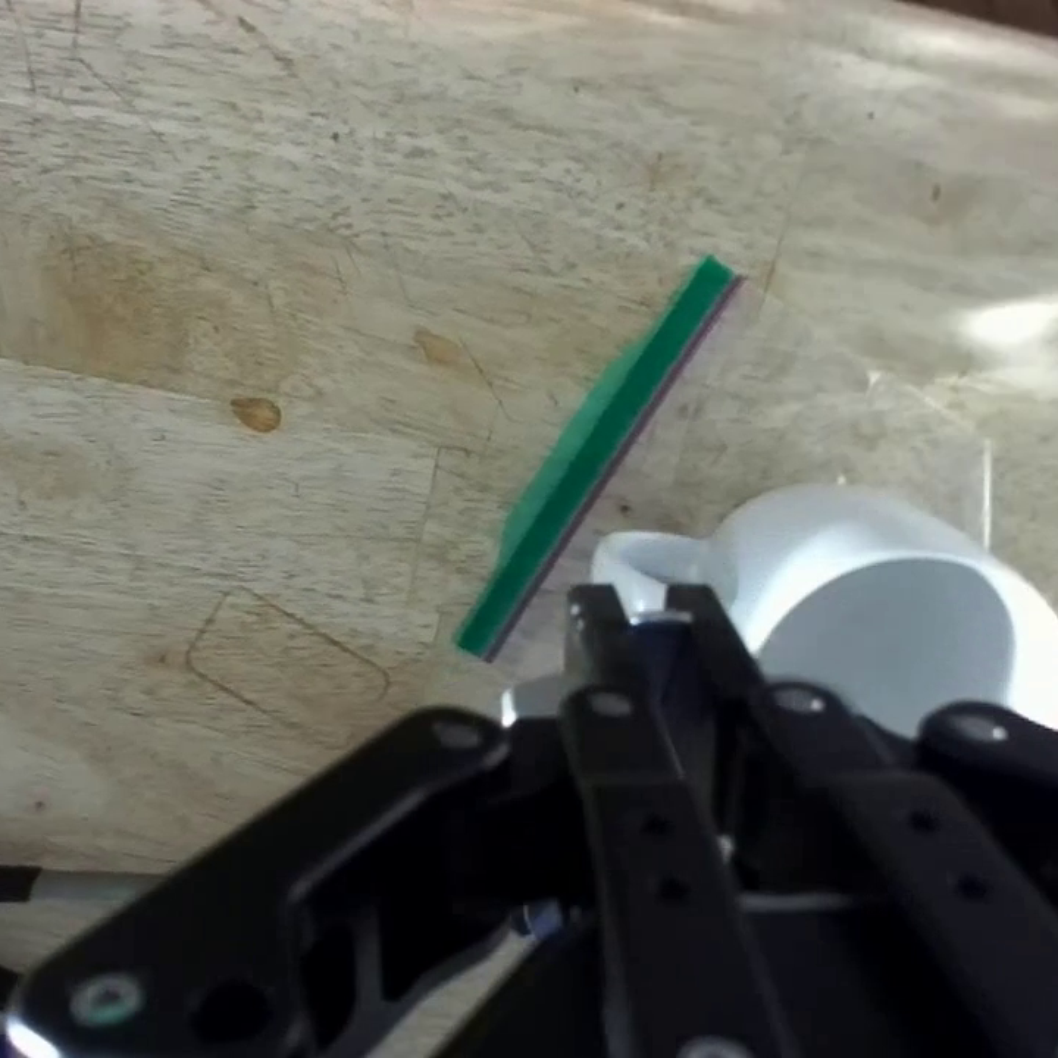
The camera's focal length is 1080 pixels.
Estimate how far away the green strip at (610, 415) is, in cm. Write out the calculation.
True span ≈ 16.5 cm
Opposite edges: (460, 646), (713, 258)
Span in pixels = sqrt((713 - 460)^2 + (646 - 258)^2) = 463 px
Depth = focal length * true span / span in pixels = 1080 * 16.5 / 463 = 38.5 cm
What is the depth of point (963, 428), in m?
0.383
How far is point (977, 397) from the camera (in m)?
0.380
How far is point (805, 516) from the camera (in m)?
0.326
